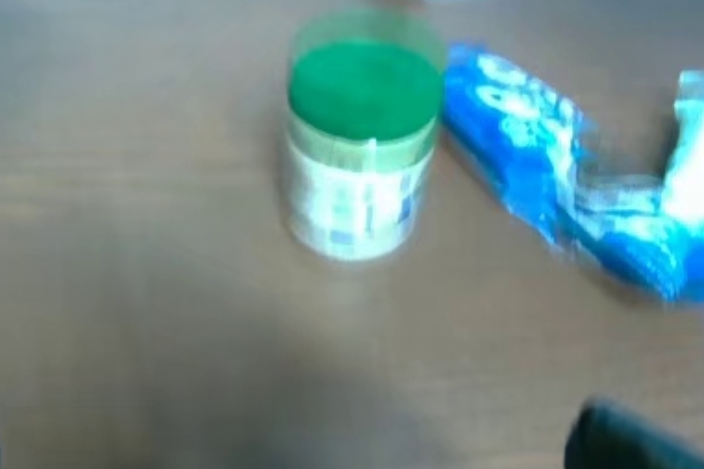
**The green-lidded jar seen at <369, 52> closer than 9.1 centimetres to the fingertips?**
No

